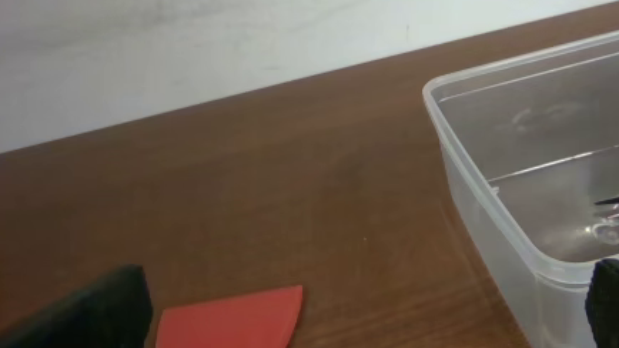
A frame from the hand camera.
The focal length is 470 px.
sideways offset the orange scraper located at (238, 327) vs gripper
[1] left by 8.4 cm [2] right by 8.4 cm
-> [1]
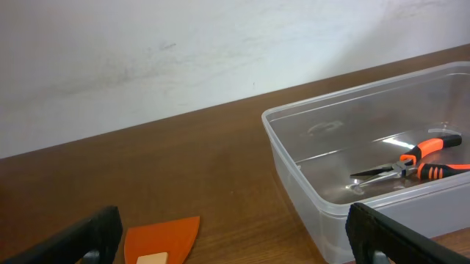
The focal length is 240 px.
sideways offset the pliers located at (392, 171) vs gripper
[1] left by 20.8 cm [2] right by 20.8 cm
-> [2]
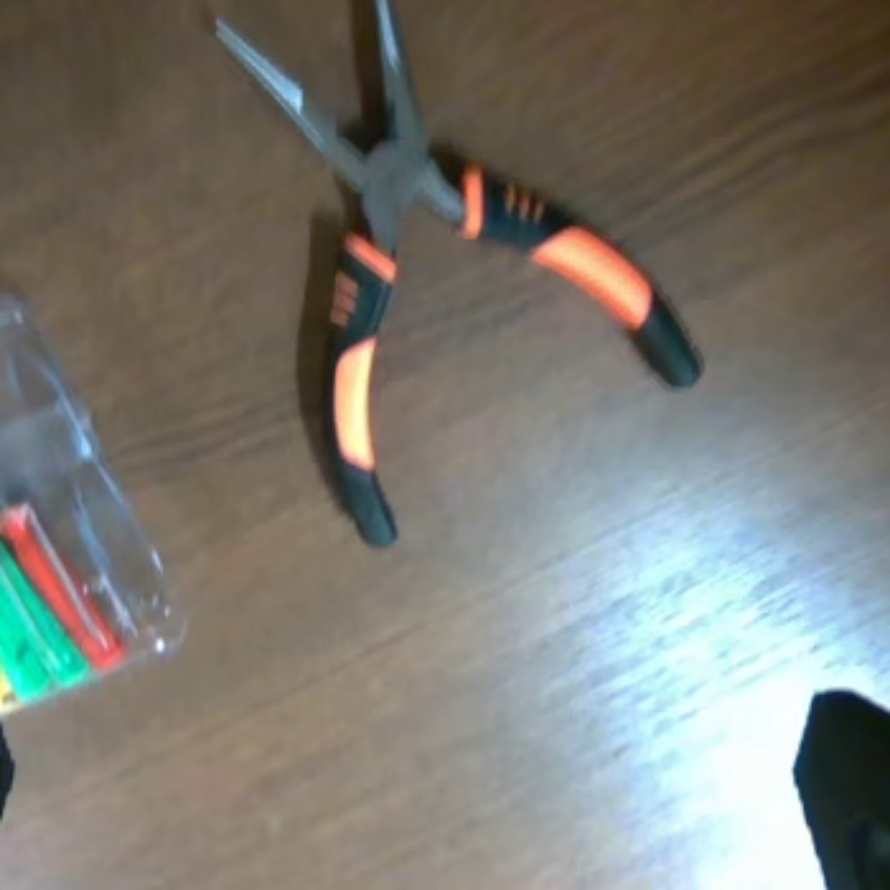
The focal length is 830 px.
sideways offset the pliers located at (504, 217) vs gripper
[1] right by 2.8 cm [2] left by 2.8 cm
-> [1]
